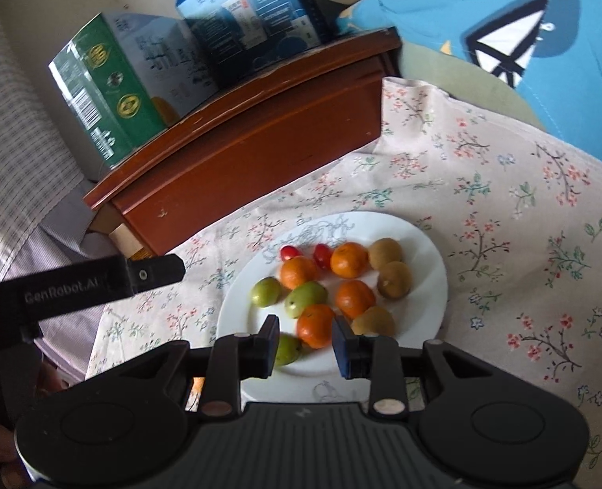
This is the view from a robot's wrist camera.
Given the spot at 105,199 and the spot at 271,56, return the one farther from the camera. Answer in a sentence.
Comparing the spot at 271,56 and the spot at 105,199, the more distant object is the spot at 271,56.
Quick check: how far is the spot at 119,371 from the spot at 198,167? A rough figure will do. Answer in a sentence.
A string stretched from the spot at 119,371 to the spot at 198,167 would measure 35 cm.
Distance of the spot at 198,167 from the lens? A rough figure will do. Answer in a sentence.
In camera coordinates, the spot at 198,167 has a depth of 37 cm.
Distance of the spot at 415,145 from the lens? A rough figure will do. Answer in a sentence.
The z-distance from the camera to the spot at 415,145 is 35 cm.
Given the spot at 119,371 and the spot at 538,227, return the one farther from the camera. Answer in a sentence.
When the spot at 119,371 and the spot at 538,227 are compared by camera distance, the farther is the spot at 538,227.
